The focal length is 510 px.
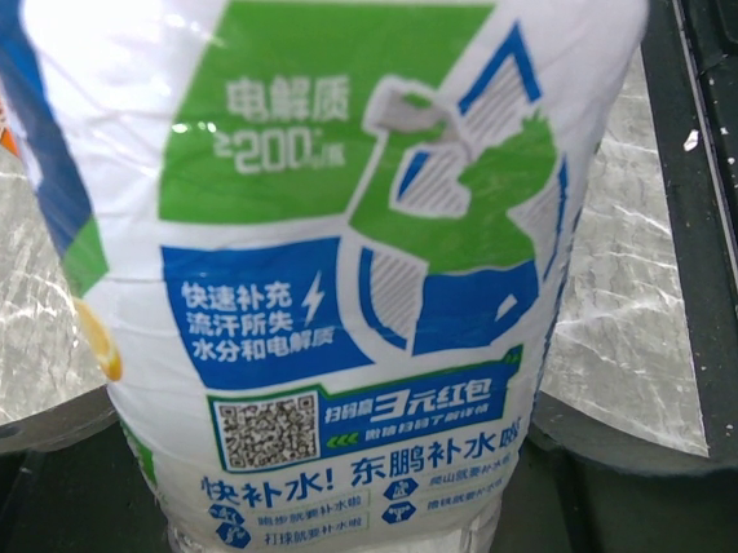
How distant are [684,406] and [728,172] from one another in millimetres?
137

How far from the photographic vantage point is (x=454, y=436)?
0.062 m

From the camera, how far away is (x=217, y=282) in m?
0.050

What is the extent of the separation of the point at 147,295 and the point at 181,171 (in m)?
0.013

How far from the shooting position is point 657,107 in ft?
1.030

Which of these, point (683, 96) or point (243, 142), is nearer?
point (243, 142)

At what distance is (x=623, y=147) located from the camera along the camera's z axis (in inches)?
11.93

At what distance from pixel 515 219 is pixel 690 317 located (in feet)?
0.823

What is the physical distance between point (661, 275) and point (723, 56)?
155 mm

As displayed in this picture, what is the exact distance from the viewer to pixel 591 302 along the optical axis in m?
0.267

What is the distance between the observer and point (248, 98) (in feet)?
0.142

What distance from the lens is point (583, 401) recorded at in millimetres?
247

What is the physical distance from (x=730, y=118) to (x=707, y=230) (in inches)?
2.96

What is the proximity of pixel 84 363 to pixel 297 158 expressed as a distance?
33.2 centimetres

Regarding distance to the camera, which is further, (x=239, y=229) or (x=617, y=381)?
(x=617, y=381)

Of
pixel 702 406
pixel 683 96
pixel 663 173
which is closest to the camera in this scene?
pixel 702 406

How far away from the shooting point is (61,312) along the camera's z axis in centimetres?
34.2

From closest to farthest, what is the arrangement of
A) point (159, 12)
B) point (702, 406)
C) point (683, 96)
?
point (159, 12) → point (702, 406) → point (683, 96)

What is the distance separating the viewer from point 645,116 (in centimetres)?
30.9

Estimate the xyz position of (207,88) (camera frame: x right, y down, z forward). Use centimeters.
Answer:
(-1.4, -1.6, 4.2)

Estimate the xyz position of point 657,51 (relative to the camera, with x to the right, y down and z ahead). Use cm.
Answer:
(18.7, -14.6, 33.3)

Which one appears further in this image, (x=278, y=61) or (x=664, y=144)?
(x=664, y=144)

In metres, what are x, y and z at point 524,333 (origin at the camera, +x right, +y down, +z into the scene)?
(0.019, 0.007, 0.062)
